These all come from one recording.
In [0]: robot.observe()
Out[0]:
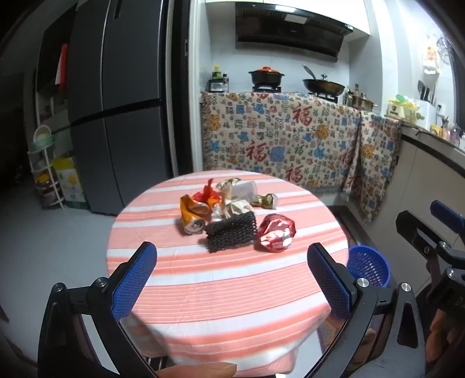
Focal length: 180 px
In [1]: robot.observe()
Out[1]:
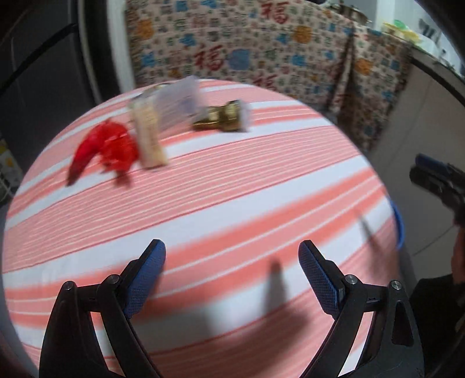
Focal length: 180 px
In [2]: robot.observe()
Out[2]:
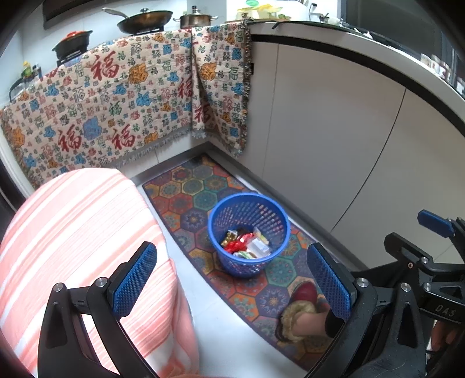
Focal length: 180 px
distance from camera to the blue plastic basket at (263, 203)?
62cm.
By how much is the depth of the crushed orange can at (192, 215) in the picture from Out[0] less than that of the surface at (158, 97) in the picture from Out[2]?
29cm.
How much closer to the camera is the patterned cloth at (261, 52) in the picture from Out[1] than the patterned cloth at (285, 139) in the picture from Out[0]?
38cm.
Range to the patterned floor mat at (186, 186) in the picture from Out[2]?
99cm.
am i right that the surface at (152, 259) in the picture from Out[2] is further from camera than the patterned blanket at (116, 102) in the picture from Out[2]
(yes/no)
No.
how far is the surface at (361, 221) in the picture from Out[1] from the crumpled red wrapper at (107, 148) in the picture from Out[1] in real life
31cm.
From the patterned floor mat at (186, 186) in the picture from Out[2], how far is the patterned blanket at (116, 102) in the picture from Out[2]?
59cm.
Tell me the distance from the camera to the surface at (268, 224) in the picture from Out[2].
66cm.
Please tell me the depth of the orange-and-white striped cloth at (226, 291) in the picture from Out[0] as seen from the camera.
30cm.
